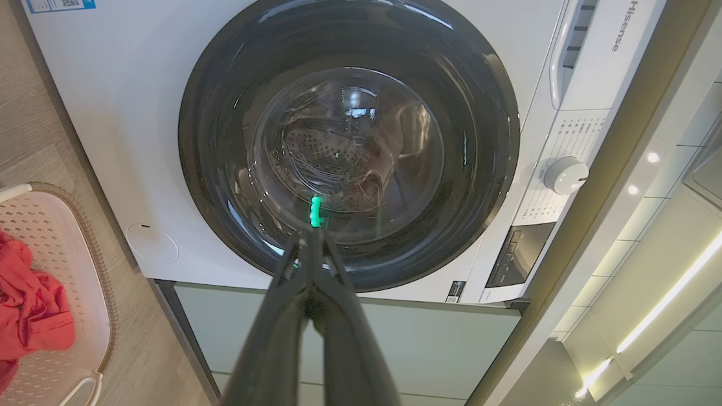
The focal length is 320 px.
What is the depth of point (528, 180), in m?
0.45
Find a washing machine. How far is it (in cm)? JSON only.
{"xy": [399, 98], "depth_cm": 42.5}
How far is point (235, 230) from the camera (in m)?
0.54
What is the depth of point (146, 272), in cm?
70.8
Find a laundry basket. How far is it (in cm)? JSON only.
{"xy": [39, 215], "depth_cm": 39.5}
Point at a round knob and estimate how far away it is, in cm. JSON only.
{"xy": [566, 175], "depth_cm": 42.2}
